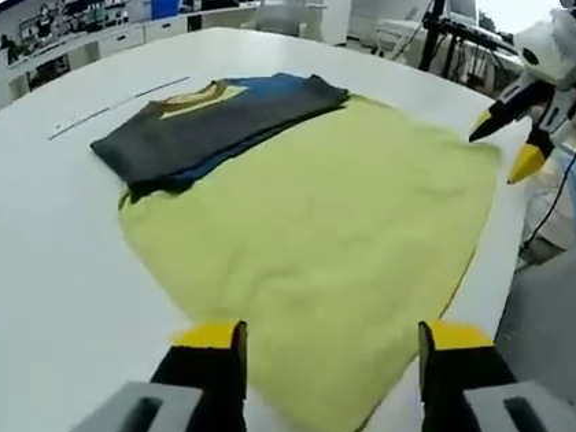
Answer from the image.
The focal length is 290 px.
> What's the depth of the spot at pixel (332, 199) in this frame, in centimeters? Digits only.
23.5
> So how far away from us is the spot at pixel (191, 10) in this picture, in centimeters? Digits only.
206.6
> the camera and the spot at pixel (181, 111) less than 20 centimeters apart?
no
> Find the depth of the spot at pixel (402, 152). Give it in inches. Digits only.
11.4
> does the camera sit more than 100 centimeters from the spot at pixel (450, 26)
no
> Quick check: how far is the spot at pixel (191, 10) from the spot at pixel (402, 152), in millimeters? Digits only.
2742
